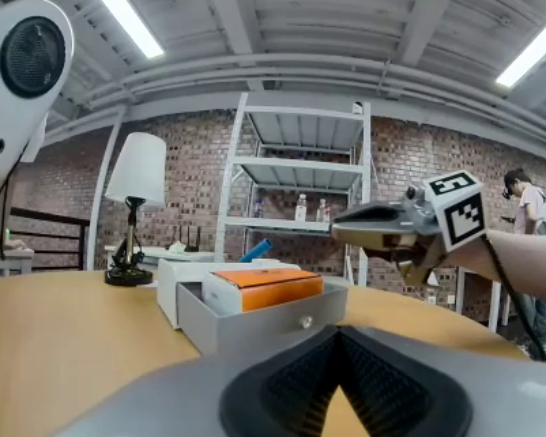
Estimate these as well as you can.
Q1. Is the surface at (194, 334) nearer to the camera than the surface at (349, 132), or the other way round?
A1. The surface at (194, 334).

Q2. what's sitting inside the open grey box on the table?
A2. an orange and white box

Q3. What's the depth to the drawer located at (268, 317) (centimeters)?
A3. 23.2cm.

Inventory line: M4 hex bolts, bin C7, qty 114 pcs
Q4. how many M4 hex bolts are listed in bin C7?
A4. The entry lists 114 pcs of M4 hex bolts.

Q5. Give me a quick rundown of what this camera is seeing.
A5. It's an indoor workspace with brick walls, a white ceiling with exposed pipes, and a wooden-topped table. On the table there's a lamp and a grey drawer-like box holding an orange and white box, with a metal shelf unit behind. A hand-held device with black and white markers comes in from the right, and another person stands at the far right edge.

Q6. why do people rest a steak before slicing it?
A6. Resting lets the juices settle so less runs out when you cut it.

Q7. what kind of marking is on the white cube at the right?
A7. black and white square fiducial-style patterns

